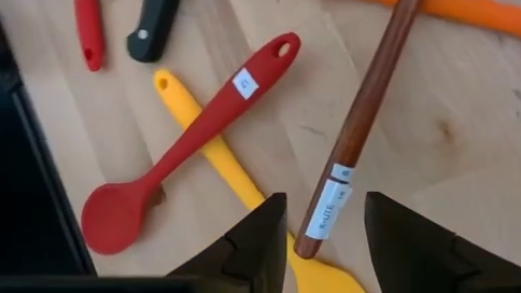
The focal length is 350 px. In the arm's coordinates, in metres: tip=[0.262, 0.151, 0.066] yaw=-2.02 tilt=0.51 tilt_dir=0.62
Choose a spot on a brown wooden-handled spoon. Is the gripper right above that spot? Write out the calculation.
Brown wooden-handled spoon: pixel (334, 191)
Where the gripper would land: (375, 165)
Error right in the image ~ -0.014 m
Error up in the image ~ -0.009 m
Image right, in the arm's axes = (cos(yaw), sin(yaw)) = (cos(-2.02), sin(-2.02)) = (-0.434, -0.901)
Image up, in the arm's axes = (-sin(yaw), cos(yaw)) = (0.901, -0.434)
Move = error right * image right + error up * image up = -0.014 * (-0.434, -0.901) + (-0.009) * (0.901, -0.434) = (-0.002, 0.017) m
Target = tip + move = (0.262, 0.151) + (-0.002, 0.017) = (0.260, 0.168) m
Length of the move = sqrt((-0.002)**2 + 0.017**2) = 0.017 m
Lined up (within 0.02 m)? 0.017 < 0.02, so yes
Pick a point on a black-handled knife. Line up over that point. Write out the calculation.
Black-handled knife: pixel (144, 41)
Where the gripper would land: (375, 165)
Error right in the image ~ -0.133 m
Error up in the image ~ 0.067 m
Image right, in the arm's axes = (cos(yaw), sin(yaw)) = (cos(-2.02), sin(-2.02)) = (-0.434, -0.901)
Image up, in the arm's axes = (-sin(yaw), cos(yaw)) = (0.901, -0.434)
Move = error right * image right + error up * image up = -0.133 * (-0.434, -0.901) + 0.067 * (0.901, -0.434) = (0.118, 0.091) m
Target = tip + move = (0.262, 0.151) + (0.118, 0.091) = (0.380, 0.242) m
Length of the move = sqrt(0.118**2 + 0.091**2) = 0.149 m
Lined up before moving (within 0.02 m)? 0.149 >= 0.02, so no
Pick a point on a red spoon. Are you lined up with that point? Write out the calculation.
Red spoon: pixel (115, 204)
Where the gripper would land: (375, 165)
Error right in the image ~ -0.164 m
Error up in the image ~ -0.036 m
Image right, in the arm's axes = (cos(yaw), sin(yaw)) = (cos(-2.02), sin(-2.02)) = (-0.434, -0.901)
Image up, in the arm's axes = (-sin(yaw), cos(yaw)) = (0.901, -0.434)
Move = error right * image right + error up * image up = -0.164 * (-0.434, -0.901) + (-0.036) * (0.901, -0.434) = (0.039, 0.163) m
Target = tip + move = (0.262, 0.151) + (0.039, 0.163) = (0.301, 0.314) m
Length of the move = sqrt(0.039**2 + 0.163**2) = 0.168 m
Lined up (within 0.02 m)? 0.168 >= 0.02, so no
